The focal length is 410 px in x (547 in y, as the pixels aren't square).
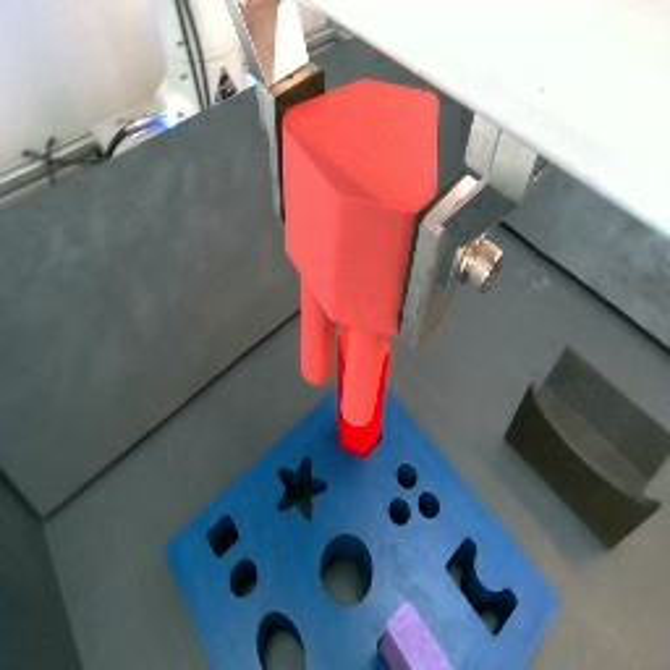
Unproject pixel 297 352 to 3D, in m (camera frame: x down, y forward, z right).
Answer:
(0.013, 0.501, -0.037)

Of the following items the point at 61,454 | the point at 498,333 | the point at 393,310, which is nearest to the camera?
the point at 393,310

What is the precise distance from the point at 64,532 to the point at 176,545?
141 millimetres

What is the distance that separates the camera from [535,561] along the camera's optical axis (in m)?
0.379

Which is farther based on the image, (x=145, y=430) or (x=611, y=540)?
(x=145, y=430)

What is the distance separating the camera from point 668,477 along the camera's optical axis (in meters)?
0.418

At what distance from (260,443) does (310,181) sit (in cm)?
34.5

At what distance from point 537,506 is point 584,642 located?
0.091 metres

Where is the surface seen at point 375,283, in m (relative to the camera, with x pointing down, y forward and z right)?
(-0.013, 0.129, 0.015)

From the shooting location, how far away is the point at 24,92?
70.8cm

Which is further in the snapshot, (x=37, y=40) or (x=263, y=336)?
(x=37, y=40)

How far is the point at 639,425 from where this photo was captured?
414 mm

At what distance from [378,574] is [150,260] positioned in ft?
1.073

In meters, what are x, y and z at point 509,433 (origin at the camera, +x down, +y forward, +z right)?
(0.076, 0.431, 0.192)

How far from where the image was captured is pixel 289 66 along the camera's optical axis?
136 mm

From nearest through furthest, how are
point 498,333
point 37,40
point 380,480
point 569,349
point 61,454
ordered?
1. point 380,480
2. point 61,454
3. point 569,349
4. point 498,333
5. point 37,40

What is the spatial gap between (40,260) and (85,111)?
1.696ft

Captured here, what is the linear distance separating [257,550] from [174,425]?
171 millimetres

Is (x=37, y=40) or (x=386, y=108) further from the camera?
(x=37, y=40)

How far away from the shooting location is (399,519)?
379 millimetres

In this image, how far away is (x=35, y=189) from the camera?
0.720 m

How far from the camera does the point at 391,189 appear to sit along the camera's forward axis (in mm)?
118

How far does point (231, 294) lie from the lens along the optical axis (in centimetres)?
48.2
